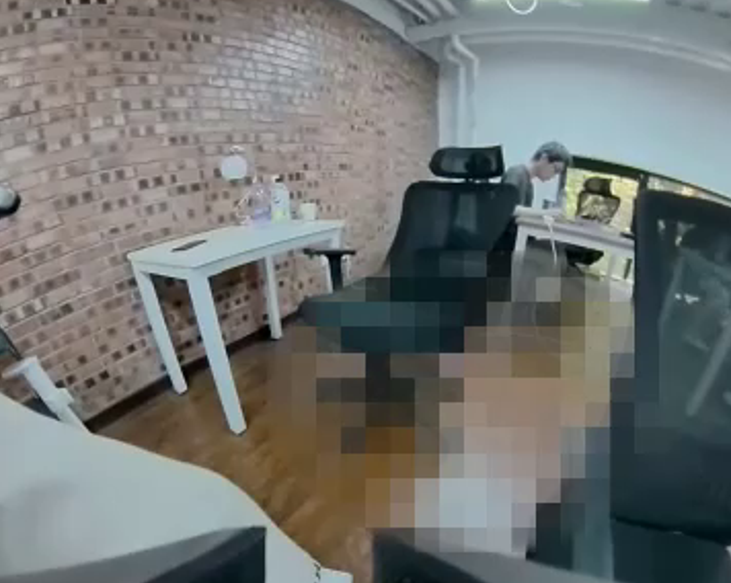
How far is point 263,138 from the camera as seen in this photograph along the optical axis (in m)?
1.761

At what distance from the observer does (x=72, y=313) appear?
99.3 cm

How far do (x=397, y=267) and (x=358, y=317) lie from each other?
455 mm

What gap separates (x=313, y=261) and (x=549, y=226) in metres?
1.536

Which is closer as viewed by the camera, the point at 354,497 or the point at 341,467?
the point at 354,497

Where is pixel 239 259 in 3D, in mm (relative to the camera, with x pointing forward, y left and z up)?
(1032, 430, 123)

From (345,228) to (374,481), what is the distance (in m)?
2.003

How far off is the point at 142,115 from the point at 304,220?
907mm

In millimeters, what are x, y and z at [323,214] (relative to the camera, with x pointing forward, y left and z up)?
(2307, 299, 572)

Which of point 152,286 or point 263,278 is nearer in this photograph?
point 152,286

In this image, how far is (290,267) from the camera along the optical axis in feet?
6.922

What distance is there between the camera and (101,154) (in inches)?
41.14

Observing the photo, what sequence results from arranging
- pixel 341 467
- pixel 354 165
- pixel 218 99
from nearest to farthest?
1. pixel 341 467
2. pixel 218 99
3. pixel 354 165

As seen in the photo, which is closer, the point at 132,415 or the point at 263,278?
the point at 132,415

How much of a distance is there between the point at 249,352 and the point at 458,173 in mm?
1506

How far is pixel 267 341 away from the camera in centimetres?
193.6

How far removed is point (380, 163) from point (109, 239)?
89.36 inches

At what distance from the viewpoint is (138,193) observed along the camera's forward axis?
1210mm

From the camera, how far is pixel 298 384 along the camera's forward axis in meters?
1.485

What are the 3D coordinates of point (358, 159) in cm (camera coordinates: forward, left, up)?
(253.6, 4.1, 107.5)

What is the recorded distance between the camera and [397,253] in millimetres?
1407

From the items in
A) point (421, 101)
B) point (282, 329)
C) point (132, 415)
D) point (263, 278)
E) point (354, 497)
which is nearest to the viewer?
point (354, 497)

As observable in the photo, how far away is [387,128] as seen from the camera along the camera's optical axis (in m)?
2.814
